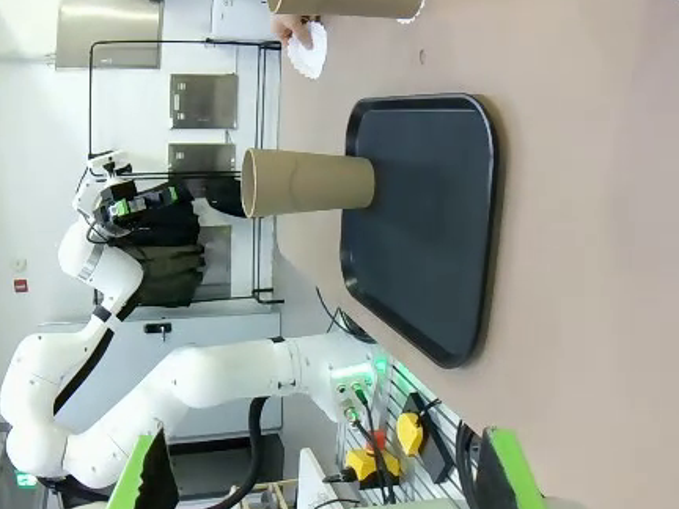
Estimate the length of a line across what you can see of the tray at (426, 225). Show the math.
Physical span ≈ 26.5 cm
Opposite edges: (414, 346), (427, 95)
Span in the image = √((427 − 414)² + (346 − 95)²) = 251 px
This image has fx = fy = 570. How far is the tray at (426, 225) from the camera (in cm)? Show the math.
Depth = focal length × physical span ÷ span in the image = 570 × 26.5 ÷ 251 = 60.2 cm
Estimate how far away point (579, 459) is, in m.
0.383
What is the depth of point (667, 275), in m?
0.303
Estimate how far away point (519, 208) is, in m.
0.443
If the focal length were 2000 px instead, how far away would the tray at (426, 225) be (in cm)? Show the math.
Depth = focal length × physical span ÷ span in the image = 2000 × 26.5 ÷ 251 = 211.2 cm
